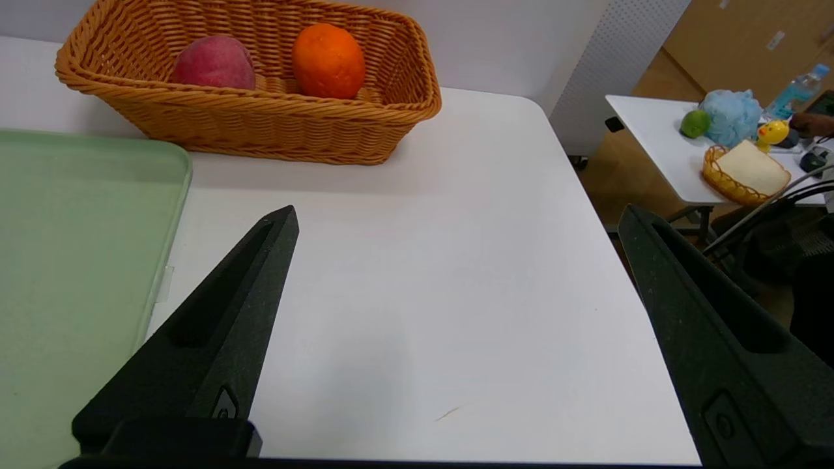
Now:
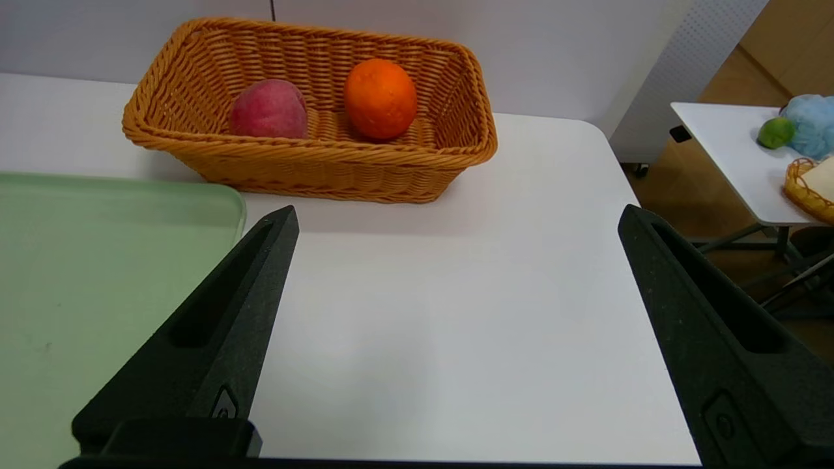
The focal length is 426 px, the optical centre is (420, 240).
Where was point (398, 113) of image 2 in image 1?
[346, 76]
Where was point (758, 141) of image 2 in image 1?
[681, 131]
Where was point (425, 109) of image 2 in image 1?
[373, 79]
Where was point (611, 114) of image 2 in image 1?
[548, 94]
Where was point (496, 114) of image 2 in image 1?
[442, 88]
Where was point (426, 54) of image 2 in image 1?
[373, 23]
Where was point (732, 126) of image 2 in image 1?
[659, 117]
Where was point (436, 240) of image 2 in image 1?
[385, 198]
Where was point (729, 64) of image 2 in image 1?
[656, 66]
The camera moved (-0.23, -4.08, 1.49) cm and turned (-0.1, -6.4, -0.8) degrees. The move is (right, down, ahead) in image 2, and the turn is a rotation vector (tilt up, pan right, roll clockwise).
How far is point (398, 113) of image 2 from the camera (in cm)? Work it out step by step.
Same point in image 1: (346, 76)
Lens distortion: small
Corrected for the turn = (346, 76) rotated by (0.1, 6.4, 0.8) degrees = (397, 77)
Parallax in y = 77 - 113 = -36 px
Pixels from centre = 77 - 240 = -163 px
Depth = (focal length * move down - pixels from centre * move ahead) / parallax = (426 * (-4.08) - (-163) * 1.49) / (-36) = (-1738.08 - (-242.87)) / (-36) = -1495.21 / (-36) = 41.5 cm
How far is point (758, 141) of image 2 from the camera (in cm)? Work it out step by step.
Same point in image 1: (681, 131)
Lens distortion: small
Corrected for the turn = (681, 131) rotated by (0.1, 6.4, 0.8) degrees = (753, 126)
Parallax in y = 126 - 141 = -15 px
Pixels from centre = 126 - 240 = -114 px
Depth = (focal length * move down - pixels from centre * move ahead) / parallax = (426 * (-4.08) - (-114) * 1.49) / (-15) = (-1738.08 - (-169.86)) / (-15) = -1568.22 / (-15) = 104.5 cm
